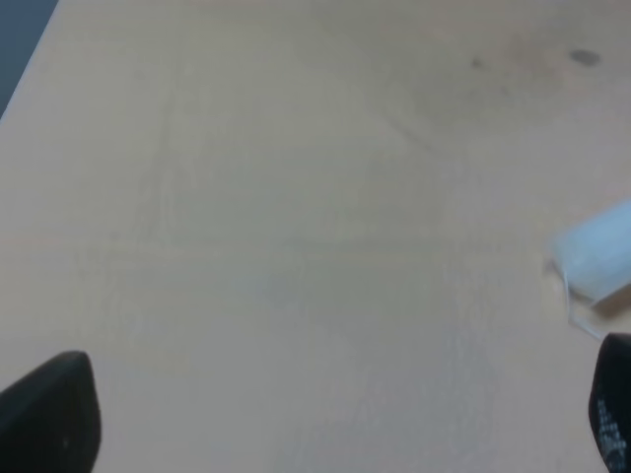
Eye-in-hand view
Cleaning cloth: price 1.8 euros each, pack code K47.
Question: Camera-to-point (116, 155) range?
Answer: I'd say 44.0 centimeters.

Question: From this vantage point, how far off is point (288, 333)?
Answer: That's 36.8 centimeters.

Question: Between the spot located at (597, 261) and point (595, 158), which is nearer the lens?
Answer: The spot located at (597, 261), I think.

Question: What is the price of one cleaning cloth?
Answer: One cleaning cloth costs 1.8 euros.

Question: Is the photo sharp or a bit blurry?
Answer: The photo is a bit blurry.

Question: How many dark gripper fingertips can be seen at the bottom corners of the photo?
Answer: There are two dark gripper fingertips.

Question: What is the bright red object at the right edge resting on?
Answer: The object at the right edge is pale blue rather than red, and it rests on a beige surface.

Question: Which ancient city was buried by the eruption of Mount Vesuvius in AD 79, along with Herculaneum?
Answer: Pompeii was buried by that eruption.

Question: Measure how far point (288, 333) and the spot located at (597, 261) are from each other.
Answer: Best guess: 18.8 centimeters.

